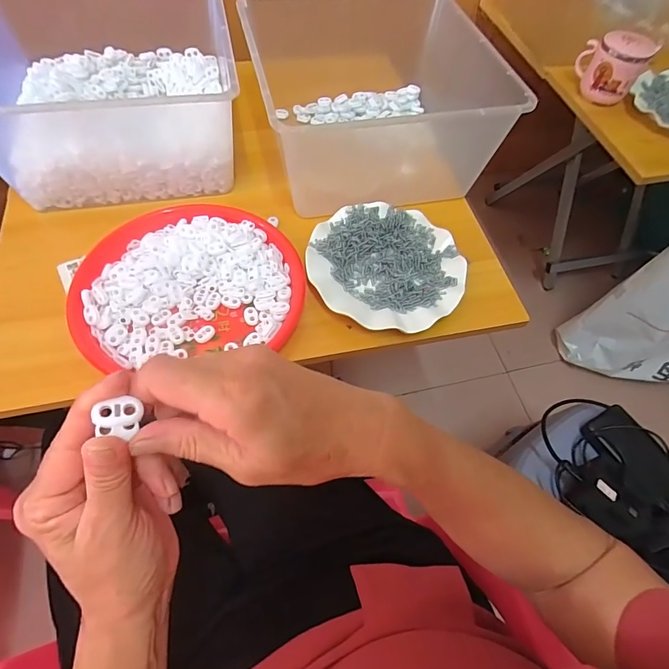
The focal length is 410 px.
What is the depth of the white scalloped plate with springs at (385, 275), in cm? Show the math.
Edge pixels: (305, 266), (467, 266)
Physical span ~ 19.6 cm
Span in the image = 467 - 305 = 162 px
Distance = focal length * physical span / span in the image = 410 * 19.6 / 162 = 49.6 cm
